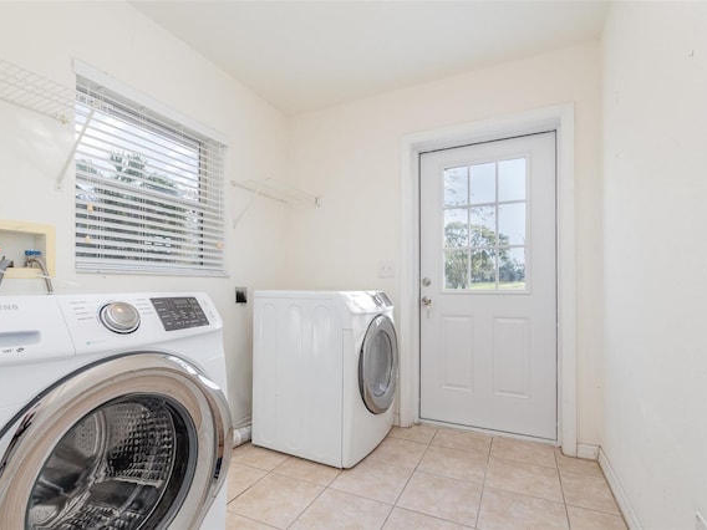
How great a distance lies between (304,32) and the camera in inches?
80.2

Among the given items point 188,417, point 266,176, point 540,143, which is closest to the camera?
point 188,417

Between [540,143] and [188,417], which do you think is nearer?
[188,417]

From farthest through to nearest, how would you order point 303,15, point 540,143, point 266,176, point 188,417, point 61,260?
1. point 266,176
2. point 540,143
3. point 303,15
4. point 61,260
5. point 188,417

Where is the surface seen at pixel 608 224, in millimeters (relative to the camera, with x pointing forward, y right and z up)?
(1873, 1312, 208)

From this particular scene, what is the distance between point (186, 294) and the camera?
1197 millimetres

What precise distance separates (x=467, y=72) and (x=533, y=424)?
2.31 meters

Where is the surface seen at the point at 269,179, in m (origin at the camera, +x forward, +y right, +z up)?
(2.62, -0.60, 0.61)

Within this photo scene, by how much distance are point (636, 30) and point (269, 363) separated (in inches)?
89.7

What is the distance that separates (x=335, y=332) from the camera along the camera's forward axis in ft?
6.30

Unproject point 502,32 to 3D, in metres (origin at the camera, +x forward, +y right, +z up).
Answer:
(2.03, 0.83, 1.30)

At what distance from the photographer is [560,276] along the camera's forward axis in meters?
2.17

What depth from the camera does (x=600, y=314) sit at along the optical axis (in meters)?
2.03

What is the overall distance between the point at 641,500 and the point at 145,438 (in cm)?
170

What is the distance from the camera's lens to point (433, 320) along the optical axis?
2.58 meters

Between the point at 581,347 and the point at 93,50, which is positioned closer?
the point at 93,50

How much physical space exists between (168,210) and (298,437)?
56.9 inches

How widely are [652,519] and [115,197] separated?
251 cm

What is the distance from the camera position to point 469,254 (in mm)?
2513

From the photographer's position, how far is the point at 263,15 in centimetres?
190

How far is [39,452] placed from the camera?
2.45ft

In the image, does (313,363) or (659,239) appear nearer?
(659,239)

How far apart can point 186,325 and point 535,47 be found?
240 cm
